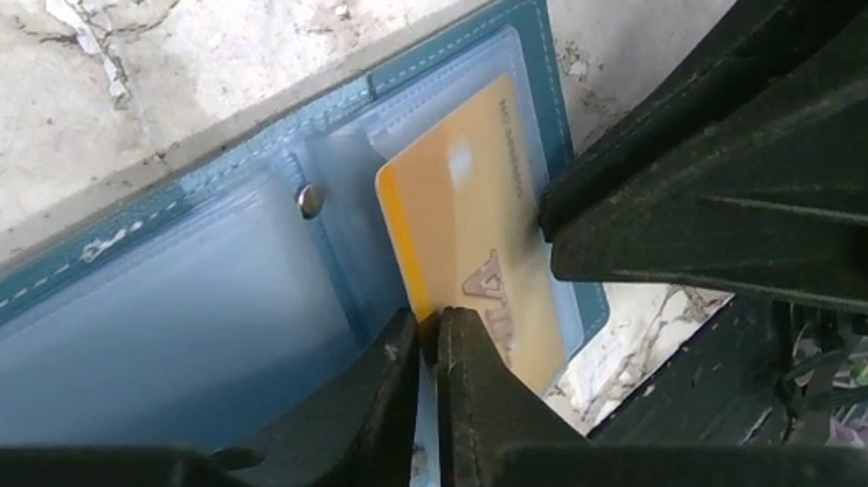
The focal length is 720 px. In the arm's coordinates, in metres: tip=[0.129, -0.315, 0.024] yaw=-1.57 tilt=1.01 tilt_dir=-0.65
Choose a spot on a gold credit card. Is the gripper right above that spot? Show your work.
Gold credit card: at (456, 192)
Spot straight below the gripper: (382, 309)
Error right in the image ≈ 0.011 m
Error up in the image ≈ 0.026 m
Image right, in the arm's axes = (cos(yaw), sin(yaw)) = (cos(-1.57), sin(-1.57)) = (0.001, -1.000)
Image up, in the arm's axes = (-sin(yaw), cos(yaw)) = (1.000, 0.001)
Move = error right × image right + error up × image up = 0.011 × (0.001, -1.000) + 0.026 × (1.000, 0.001) = (0.026, -0.011) m
Goal = tip + move = (0.129, -0.315) + (0.026, -0.011) = (0.155, -0.326) m
Distance to move = √(0.026² + (-0.011)²) = 0.028 m
Lined up (within 0.02 m)? 0.028 ≥ 0.02, so no
